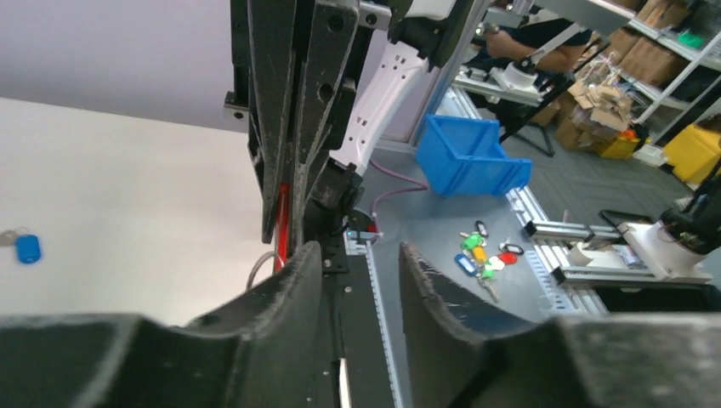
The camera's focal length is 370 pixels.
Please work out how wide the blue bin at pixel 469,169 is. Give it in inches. ~9.9 inches
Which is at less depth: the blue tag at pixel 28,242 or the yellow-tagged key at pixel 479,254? the blue tag
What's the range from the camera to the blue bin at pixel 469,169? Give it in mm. ~744 millimetres
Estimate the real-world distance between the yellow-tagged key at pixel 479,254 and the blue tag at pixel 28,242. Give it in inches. ~27.3 inches
